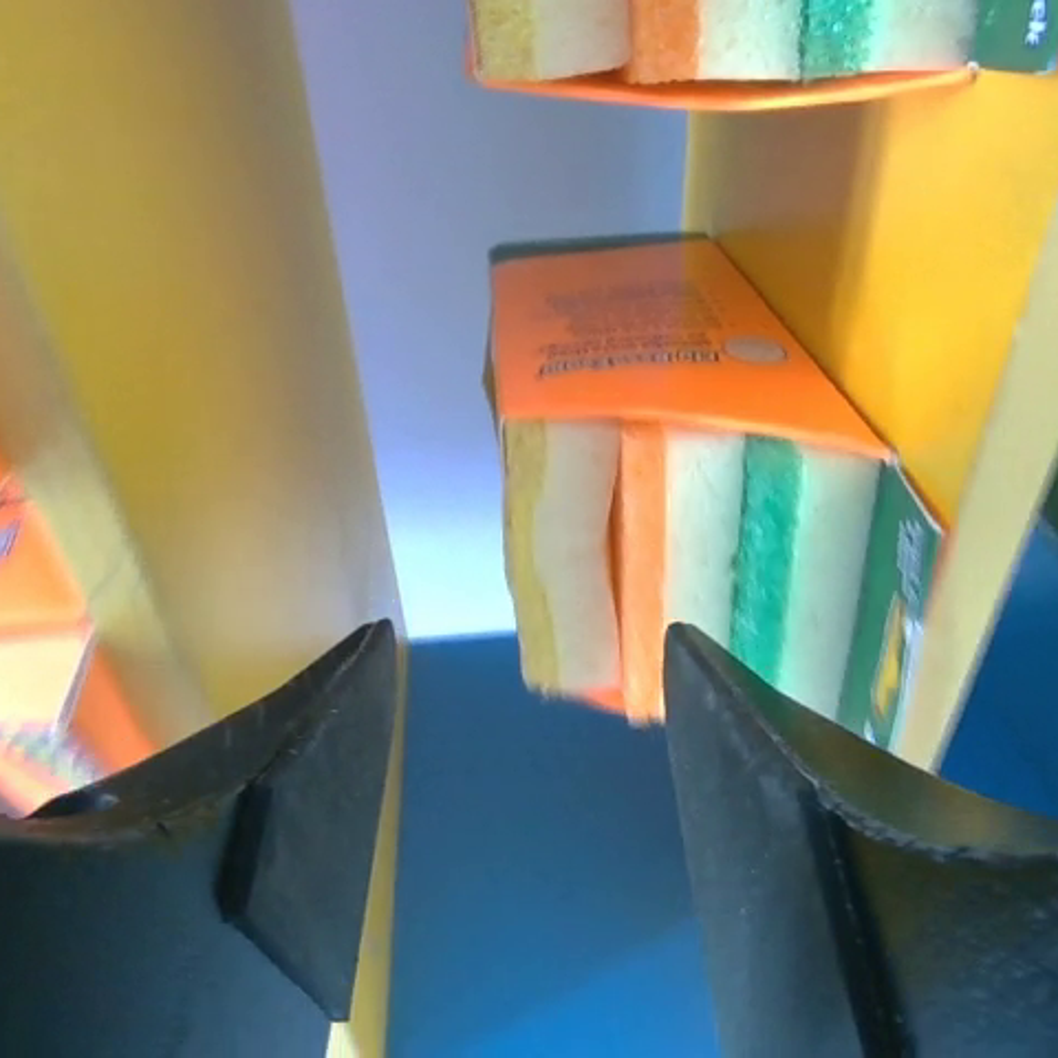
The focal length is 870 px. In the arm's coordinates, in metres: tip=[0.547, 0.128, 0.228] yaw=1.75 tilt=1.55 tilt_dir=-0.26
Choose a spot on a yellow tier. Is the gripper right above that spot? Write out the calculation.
Yellow tier: at (849, 199)
Where the gripper would land: (911, 627)
Offset right in the image ≈ -0.066 m
Offset up in the image ≈ -0.040 m, ignoring height (the point only appears above the landing spot because of the viewpoint)
Image right, in the arm's axes = (cos(yaw), sin(yaw)) = (cos(1.75), sin(1.75)) = (-0.178, 0.984)
Image up, in the arm's axes = (-sin(yaw), cos(yaw)) = (-0.984, -0.178)
Move = offset right * image right + offset up * image up = -0.066 * (-0.178, 0.984) + (-0.040) * (-0.984, -0.178) = (0.051, -0.058) m
Target = tip + move = (0.547, 0.128) + (0.051, -0.058) = (0.598, 0.070) m
Distance to move = sqrt(0.051^2 + (-0.058)^2) = 0.077 m
Lined up (within 0.02 m)? 0.077 >= 0.02, so no
